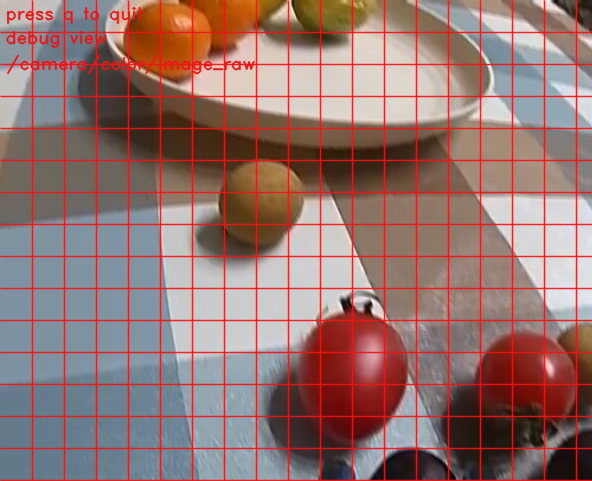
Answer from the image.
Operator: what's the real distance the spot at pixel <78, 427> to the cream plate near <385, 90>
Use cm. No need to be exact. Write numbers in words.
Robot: twenty-five centimetres
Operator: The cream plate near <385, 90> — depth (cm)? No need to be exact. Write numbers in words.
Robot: thirty-two centimetres
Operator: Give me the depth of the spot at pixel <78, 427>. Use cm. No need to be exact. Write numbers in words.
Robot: fifteen centimetres
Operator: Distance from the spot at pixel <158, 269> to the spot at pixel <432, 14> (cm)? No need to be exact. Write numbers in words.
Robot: twenty-eight centimetres
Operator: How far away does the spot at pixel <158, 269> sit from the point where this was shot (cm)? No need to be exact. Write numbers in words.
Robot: twenty centimetres
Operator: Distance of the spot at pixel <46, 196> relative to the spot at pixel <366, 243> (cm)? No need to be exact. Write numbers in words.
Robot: fourteen centimetres
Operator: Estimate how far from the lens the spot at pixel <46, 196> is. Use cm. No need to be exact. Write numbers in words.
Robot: twenty-two centimetres
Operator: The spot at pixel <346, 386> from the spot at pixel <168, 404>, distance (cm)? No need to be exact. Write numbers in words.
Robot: six centimetres
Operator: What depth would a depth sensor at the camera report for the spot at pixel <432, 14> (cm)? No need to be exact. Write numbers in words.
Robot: thirty-six centimetres
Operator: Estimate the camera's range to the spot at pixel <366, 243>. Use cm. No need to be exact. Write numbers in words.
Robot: twenty-two centimetres
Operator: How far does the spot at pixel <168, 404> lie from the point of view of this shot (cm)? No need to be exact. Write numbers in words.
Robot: sixteen centimetres
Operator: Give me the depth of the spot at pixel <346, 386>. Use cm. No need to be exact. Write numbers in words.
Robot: fourteen centimetres
